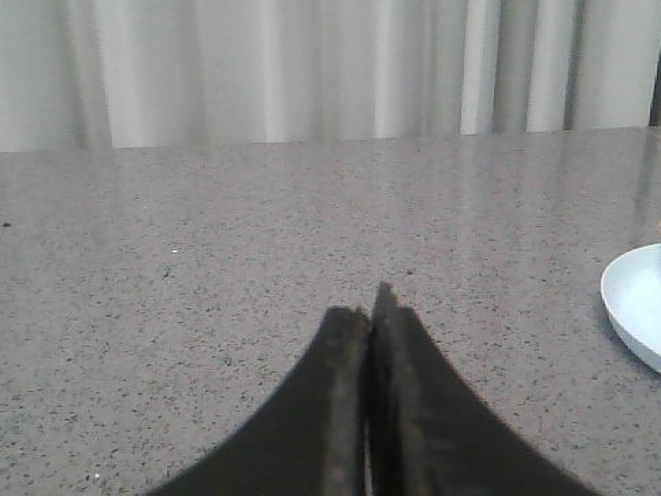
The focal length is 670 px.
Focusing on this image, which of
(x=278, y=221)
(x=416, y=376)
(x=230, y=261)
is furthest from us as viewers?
(x=278, y=221)

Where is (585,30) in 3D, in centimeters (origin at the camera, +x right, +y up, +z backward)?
(30.9, 26.3, -78.6)

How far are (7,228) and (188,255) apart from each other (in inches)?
6.92

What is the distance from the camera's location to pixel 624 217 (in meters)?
0.577

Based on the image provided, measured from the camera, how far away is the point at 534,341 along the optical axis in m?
0.417

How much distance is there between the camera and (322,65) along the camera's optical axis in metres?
0.778

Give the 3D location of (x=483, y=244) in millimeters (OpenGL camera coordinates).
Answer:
(124, 3, -537)

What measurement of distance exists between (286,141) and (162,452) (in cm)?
50.5

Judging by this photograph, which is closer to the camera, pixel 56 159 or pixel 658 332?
pixel 658 332

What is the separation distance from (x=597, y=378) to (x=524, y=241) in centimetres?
17.6

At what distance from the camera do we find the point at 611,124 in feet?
2.705

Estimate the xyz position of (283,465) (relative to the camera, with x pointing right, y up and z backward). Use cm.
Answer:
(-0.5, -2.2, -7.1)

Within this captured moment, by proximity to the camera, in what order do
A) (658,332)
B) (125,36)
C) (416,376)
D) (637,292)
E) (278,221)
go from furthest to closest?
(125,36) > (278,221) > (637,292) > (658,332) > (416,376)

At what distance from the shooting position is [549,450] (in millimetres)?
336

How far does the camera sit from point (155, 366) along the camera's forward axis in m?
0.412

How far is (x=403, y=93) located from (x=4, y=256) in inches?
18.07

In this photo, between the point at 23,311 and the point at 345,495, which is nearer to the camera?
the point at 345,495

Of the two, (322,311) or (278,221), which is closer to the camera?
(322,311)

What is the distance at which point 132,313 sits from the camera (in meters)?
0.467

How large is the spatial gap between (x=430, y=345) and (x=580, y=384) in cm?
30.9

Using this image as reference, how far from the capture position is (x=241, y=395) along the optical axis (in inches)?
15.13

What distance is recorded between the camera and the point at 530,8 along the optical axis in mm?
767

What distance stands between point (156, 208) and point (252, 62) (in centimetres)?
23.3
